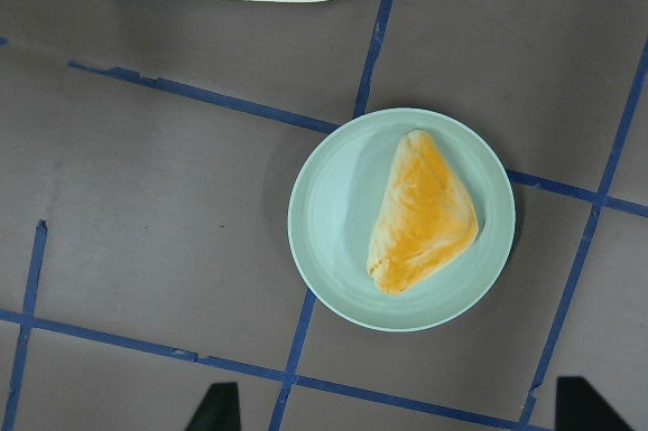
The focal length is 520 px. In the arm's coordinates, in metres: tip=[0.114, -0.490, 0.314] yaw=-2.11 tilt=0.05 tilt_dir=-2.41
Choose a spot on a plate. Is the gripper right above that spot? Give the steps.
Plate: at (339, 186)
Spot straight below the gripper: (353, 229)
Offset right in the image ≈ -0.012 m
Offset up in the image ≈ 0.040 m
Image right, in the arm's axes = (cos(yaw), sin(yaw)) = (cos(-2.11), sin(-2.11)) = (-0.513, -0.858)
Image up, in the arm's axes = (-sin(yaw), cos(yaw)) = (0.858, -0.513)
Move = offset right * image right + offset up * image up = -0.012 * (-0.513, -0.858) + 0.040 * (0.858, -0.513) = (0.040, -0.010) m
Goal = tip + move = (0.114, -0.490) + (0.040, -0.010) = (0.154, -0.500) m
Length of the move = sqrt(0.040^2 + (-0.010)^2) = 0.041 m
Lined up (within 0.02 m)? 0.041 >= 0.02, so no
